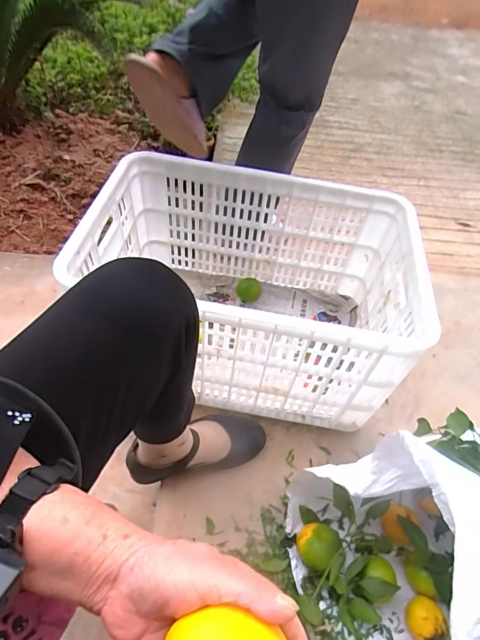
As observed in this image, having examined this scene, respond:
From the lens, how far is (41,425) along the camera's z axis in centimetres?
31.0

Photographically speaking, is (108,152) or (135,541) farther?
(108,152)

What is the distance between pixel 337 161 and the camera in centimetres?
145.0

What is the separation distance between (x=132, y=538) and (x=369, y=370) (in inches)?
16.58

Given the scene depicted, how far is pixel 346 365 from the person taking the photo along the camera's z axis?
0.591 meters

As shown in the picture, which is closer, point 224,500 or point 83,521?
point 83,521

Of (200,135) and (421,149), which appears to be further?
(421,149)

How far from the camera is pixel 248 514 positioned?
0.655 metres

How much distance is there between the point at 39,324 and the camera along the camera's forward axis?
34.8cm

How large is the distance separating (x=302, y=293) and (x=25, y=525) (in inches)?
30.07

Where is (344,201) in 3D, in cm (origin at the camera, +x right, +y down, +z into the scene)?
(20.1, -22.8, 74.4)

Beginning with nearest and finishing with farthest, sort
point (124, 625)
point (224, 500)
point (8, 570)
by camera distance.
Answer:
point (8, 570), point (124, 625), point (224, 500)

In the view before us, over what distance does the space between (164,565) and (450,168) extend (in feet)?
5.450

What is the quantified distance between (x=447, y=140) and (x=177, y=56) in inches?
53.89

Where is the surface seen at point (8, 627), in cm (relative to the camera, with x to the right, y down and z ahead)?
(-17.0, 22.6, 28.4)

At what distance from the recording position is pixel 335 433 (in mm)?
749

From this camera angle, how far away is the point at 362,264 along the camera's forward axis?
2.790ft

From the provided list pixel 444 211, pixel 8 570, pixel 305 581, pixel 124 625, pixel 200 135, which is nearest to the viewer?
pixel 8 570

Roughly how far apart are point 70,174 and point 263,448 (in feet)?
3.619

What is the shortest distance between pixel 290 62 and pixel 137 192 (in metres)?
0.374

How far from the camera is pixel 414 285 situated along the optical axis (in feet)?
2.010

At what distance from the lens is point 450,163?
150.6 cm

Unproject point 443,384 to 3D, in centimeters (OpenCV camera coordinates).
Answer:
(44.2, 13.9, 84.1)
